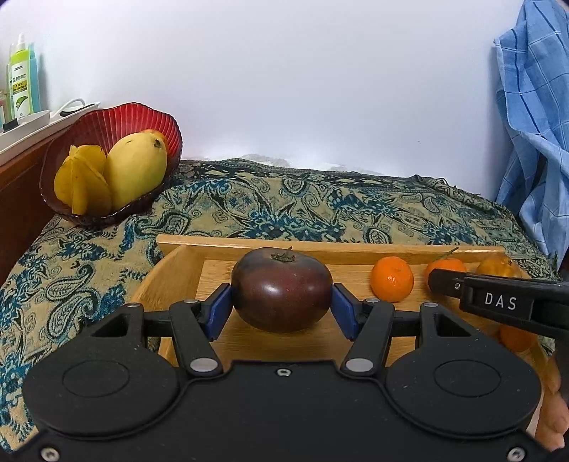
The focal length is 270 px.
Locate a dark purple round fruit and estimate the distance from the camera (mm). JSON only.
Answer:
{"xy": [281, 290], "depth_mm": 130}

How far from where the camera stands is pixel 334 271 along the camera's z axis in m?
0.221

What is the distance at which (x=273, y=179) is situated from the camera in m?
0.321

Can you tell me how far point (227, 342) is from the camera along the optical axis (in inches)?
6.31

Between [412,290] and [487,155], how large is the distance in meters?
0.564

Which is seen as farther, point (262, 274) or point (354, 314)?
point (262, 274)

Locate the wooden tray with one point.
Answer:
(249, 245)

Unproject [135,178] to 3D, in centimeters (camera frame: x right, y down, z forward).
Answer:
(-16.5, -5.1, 26.3)

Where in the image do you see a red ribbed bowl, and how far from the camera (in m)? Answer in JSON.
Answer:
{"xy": [107, 121], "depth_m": 0.342}

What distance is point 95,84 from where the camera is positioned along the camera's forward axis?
1.329 ft

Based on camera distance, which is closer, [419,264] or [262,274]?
[262,274]

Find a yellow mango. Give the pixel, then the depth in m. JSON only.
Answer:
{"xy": [137, 171], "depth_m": 0.260}

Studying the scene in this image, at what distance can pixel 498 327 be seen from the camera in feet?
0.537

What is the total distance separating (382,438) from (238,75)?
51.8 centimetres

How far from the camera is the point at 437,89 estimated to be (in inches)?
17.18

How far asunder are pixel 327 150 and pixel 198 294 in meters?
0.412

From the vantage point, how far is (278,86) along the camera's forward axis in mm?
448

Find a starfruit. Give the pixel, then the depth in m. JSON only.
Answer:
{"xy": [84, 185], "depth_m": 0.220}

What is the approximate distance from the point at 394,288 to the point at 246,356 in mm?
118

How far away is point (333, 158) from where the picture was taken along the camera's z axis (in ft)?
1.719

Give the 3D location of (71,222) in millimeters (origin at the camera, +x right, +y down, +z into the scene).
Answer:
(-288, -2, 277)

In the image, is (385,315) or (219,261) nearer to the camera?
(385,315)
